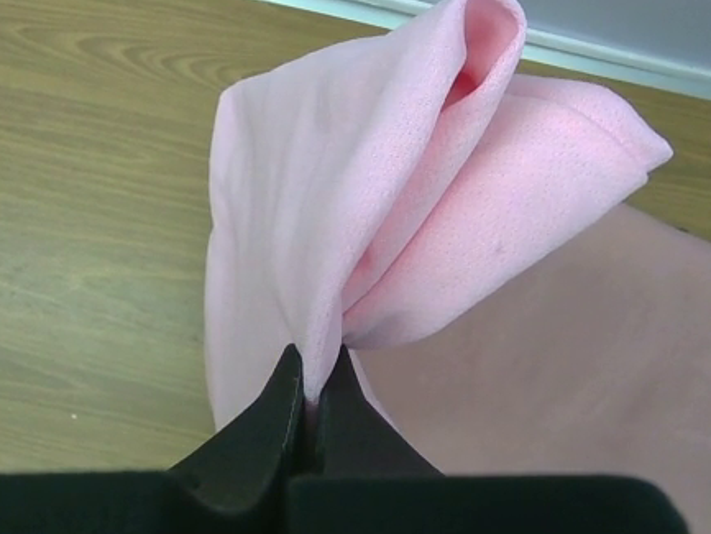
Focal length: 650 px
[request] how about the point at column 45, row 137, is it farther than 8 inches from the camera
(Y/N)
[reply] Y
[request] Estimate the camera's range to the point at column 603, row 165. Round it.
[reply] approximately 12 centimeters
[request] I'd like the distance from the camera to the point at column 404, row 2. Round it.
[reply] approximately 49 centimeters
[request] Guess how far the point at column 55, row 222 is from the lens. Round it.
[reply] approximately 45 centimeters
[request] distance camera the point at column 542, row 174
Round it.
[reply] approximately 12 centimeters
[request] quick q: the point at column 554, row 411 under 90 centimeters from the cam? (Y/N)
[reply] Y
